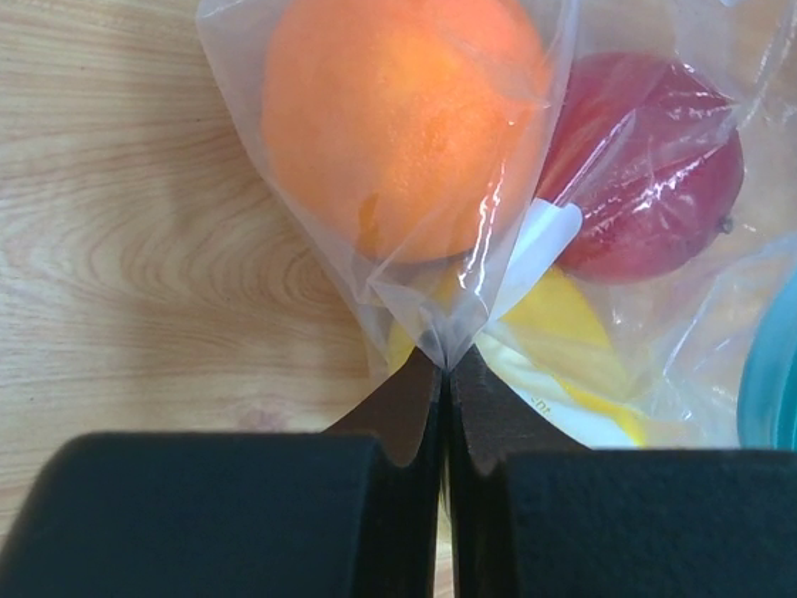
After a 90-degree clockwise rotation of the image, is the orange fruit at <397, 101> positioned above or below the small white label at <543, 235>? above
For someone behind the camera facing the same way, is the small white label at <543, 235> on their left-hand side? no
